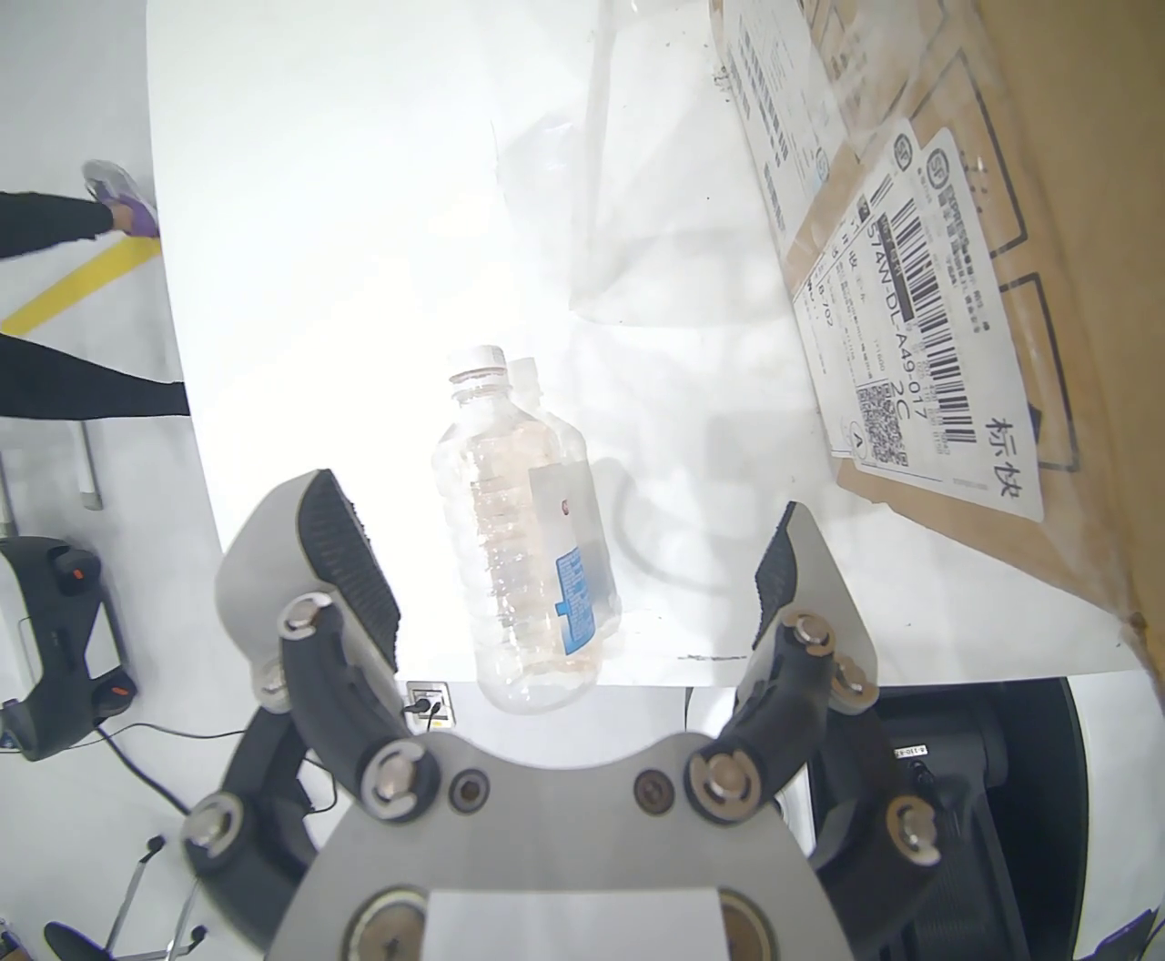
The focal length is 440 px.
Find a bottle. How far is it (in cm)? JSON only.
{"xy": [499, 471], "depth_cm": 18.0}
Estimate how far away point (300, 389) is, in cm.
30.3
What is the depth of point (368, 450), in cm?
29.3
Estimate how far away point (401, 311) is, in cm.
27.6
